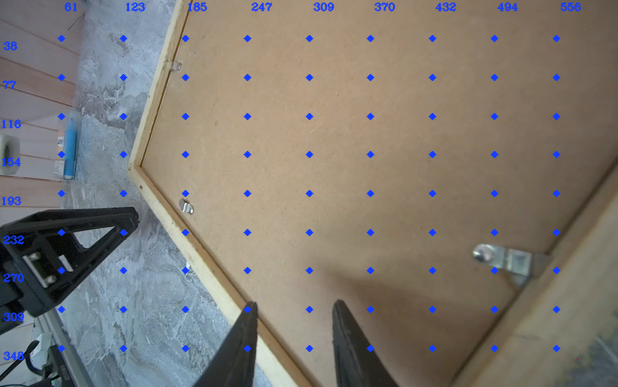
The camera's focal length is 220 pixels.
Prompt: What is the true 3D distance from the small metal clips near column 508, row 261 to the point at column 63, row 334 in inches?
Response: 26.0 inches.

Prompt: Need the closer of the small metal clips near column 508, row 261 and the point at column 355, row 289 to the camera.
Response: The small metal clips near column 508, row 261.

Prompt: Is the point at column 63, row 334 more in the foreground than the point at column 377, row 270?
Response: No.

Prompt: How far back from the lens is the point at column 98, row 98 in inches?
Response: 16.1 inches.

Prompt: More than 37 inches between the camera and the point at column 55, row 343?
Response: No.

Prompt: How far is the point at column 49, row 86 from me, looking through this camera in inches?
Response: 21.0 inches.

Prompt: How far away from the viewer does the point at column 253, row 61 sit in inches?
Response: 6.5 inches.

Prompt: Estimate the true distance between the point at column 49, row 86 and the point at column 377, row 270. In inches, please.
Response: 32.4 inches.

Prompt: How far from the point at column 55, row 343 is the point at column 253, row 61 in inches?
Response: 25.2 inches.

